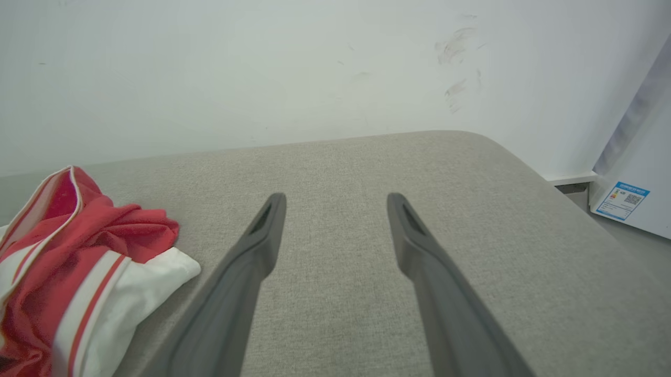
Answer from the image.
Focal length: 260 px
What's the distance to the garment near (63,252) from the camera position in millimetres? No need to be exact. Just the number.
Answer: 161
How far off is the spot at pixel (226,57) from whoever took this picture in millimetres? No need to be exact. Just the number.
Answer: 490
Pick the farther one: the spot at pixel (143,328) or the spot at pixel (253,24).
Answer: spot at pixel (253,24)
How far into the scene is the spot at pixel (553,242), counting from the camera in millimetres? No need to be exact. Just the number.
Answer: 240
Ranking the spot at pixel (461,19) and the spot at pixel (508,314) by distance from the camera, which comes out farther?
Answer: spot at pixel (461,19)
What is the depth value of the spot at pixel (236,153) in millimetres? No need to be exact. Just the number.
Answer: 423
